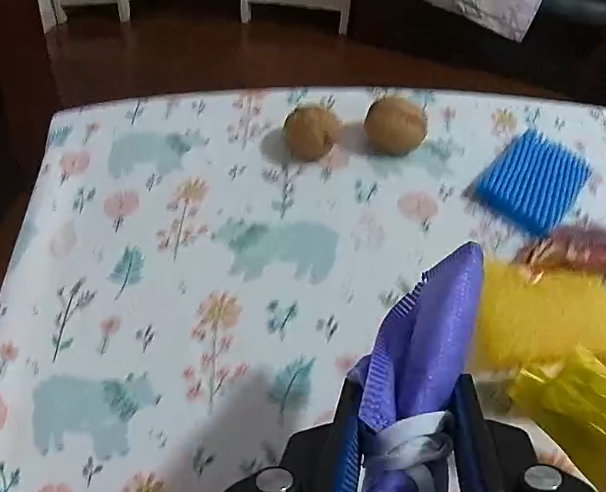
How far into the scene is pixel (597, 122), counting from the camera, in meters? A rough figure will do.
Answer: 0.32 m.
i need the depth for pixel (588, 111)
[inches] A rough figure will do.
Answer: 13 in.
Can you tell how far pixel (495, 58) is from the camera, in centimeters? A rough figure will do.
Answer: 126 cm.
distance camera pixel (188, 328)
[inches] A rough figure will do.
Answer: 9 in.
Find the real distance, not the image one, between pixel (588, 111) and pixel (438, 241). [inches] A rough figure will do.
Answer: 8 in.
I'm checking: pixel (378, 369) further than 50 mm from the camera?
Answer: Yes.
